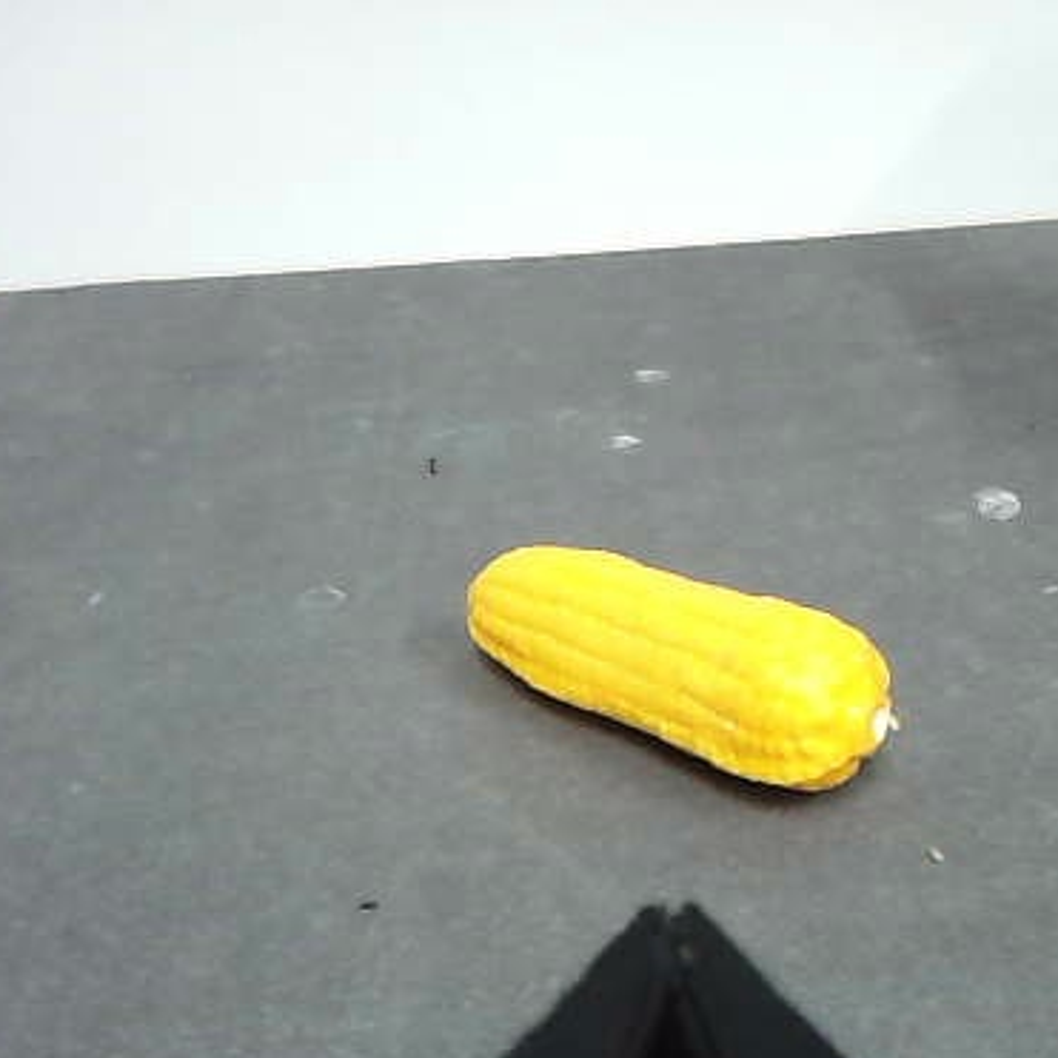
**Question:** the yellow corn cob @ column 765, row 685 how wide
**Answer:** 4.2 cm

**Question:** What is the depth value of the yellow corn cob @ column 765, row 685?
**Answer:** 30.3 cm

